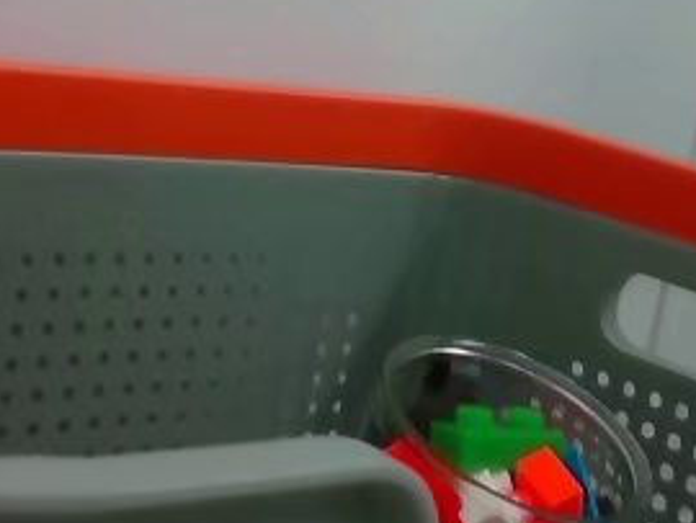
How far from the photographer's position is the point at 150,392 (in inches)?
18.98

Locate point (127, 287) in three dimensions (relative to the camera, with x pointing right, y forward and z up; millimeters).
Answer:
(-65, 465, -7)

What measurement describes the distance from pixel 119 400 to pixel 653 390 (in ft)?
0.547

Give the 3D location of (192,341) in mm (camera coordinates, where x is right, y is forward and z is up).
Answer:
(-48, 486, -24)

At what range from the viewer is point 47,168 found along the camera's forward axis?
436mm

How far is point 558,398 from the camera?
1.397 ft

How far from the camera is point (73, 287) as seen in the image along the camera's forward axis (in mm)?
453

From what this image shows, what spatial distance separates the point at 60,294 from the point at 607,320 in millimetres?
177

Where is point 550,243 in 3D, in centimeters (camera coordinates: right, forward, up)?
(6.7, 52.0, 0.6)

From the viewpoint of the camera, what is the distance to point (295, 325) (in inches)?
20.09

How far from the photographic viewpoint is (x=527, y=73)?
0.589 meters

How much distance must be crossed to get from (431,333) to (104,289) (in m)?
0.127

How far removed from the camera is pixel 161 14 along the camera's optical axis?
46.8cm

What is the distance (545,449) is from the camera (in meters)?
0.397

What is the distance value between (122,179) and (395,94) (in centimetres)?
12.6

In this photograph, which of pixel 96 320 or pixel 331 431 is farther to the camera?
pixel 331 431

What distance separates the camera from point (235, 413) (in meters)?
0.505

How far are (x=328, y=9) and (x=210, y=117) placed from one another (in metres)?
0.068

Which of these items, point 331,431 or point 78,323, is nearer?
point 78,323
